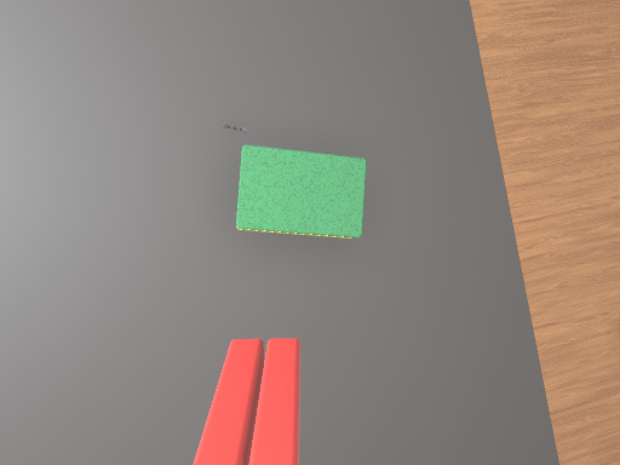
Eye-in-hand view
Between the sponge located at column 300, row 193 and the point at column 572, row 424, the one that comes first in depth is the sponge located at column 300, row 193.
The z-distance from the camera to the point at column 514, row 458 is 346 mm.
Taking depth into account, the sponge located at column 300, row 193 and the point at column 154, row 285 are 133 mm apart.
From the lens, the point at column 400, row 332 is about 332 mm away.
